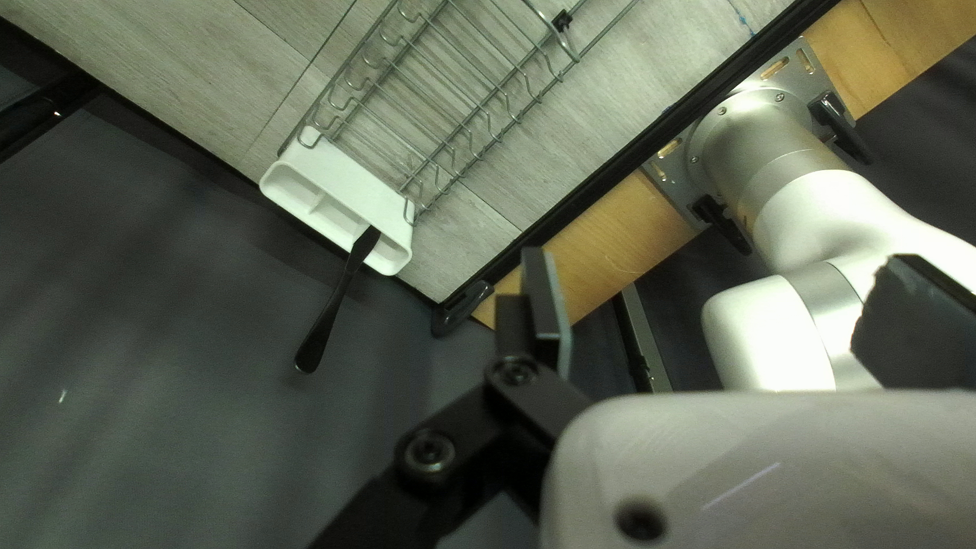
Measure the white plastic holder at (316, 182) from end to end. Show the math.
True size: about 14.8 cm
Endpoints: (280, 156), (411, 248)
Size in the image = sqrt((411 - 280)^2 + (248 - 156)^2) = 160 px
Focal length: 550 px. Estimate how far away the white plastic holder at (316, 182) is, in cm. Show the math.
Depth = focal length * true size / size in the image = 550 * 14.8 / 160 = 50.9 cm
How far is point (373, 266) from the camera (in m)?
0.568
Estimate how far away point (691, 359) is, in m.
0.823
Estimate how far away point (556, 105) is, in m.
0.563
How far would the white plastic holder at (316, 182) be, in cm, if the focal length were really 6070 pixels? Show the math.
Depth = focal length * true size / size in the image = 6070 * 14.8 / 160 = 561.5 cm
